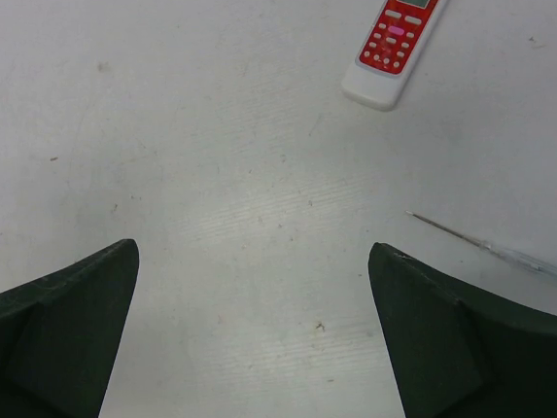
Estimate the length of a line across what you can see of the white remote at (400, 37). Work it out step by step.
True size ≈ 5.0 cm
Endpoints: (374, 24), (422, 49)
Size in pixels = √((422 - 374)² + (49 - 24)²) = 54 px
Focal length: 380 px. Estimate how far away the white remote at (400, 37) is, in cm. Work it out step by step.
Distance = focal length × true size / size in pixels = 380 × 5.0 / 54 = 35.2 cm
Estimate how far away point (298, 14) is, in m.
0.392
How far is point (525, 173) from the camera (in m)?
0.319
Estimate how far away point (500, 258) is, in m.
0.319
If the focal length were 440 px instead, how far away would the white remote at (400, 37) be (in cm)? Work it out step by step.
Distance = focal length × true size / size in pixels = 440 × 5.0 / 54 = 40.7 cm
